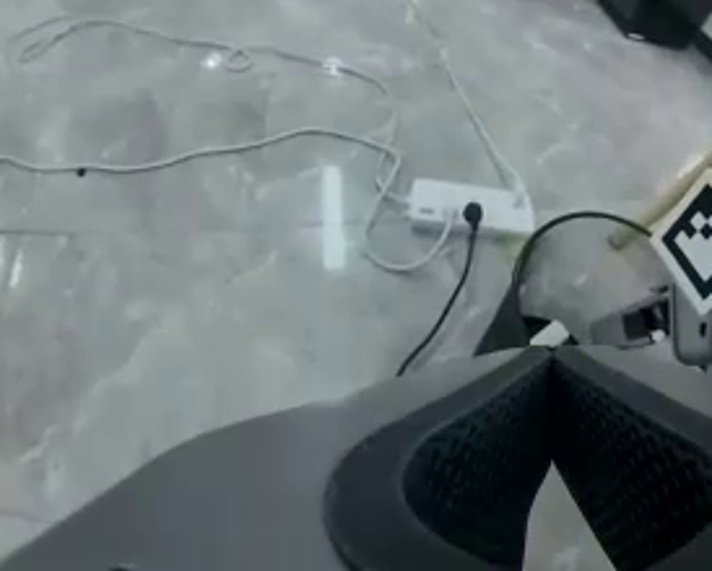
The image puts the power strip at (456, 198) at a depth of 66.0 cm.
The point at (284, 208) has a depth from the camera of 68.1 cm.
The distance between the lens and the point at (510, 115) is 81.3 cm.
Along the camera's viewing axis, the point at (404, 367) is 56.6 cm out.
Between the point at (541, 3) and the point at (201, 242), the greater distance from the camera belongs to the point at (541, 3).
